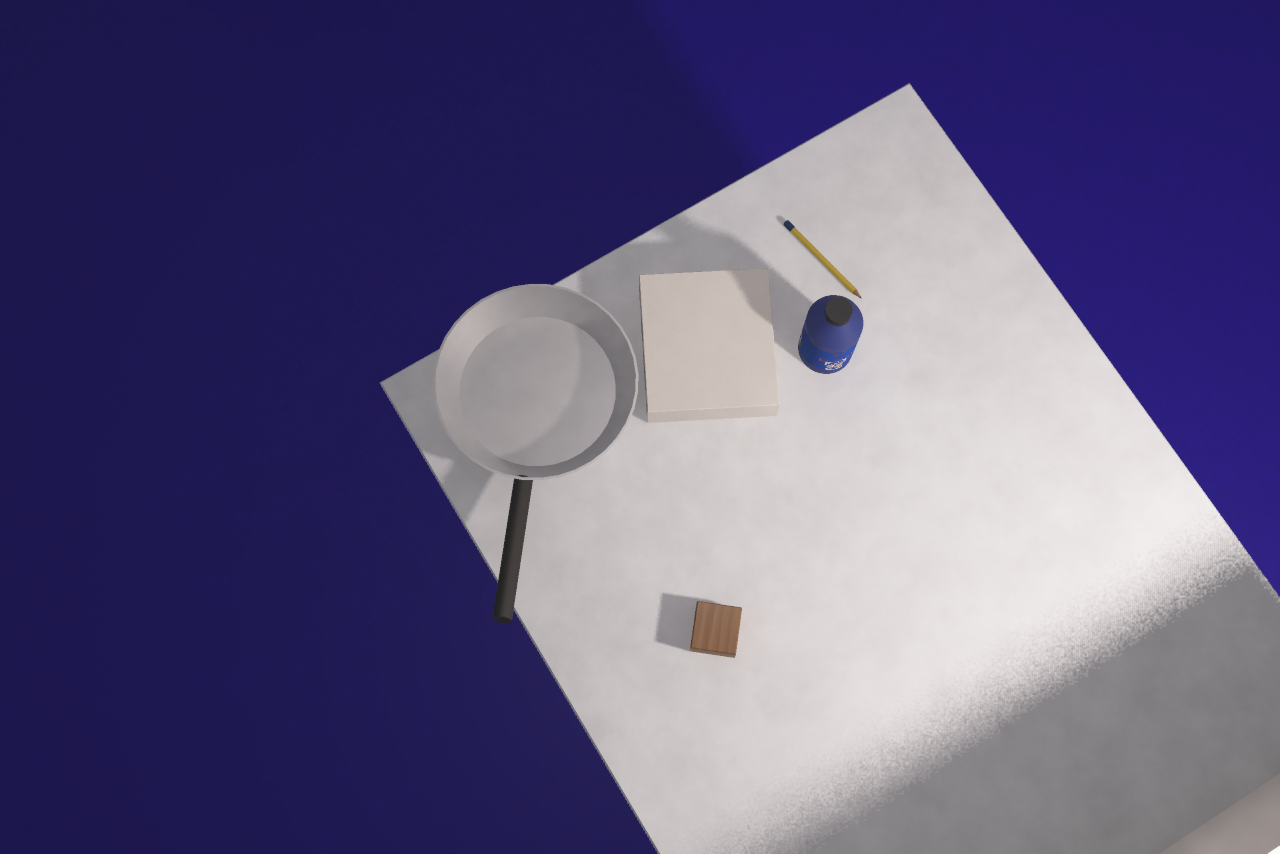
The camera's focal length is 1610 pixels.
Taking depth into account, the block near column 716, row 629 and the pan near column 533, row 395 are 0.35 metres apart.
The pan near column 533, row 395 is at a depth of 1.91 metres.
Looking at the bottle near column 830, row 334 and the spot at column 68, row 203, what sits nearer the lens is the bottle near column 830, row 334.
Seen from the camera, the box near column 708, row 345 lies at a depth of 1.88 metres.
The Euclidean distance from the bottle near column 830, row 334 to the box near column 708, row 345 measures 0.15 metres.
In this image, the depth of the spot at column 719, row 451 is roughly 1.90 metres.
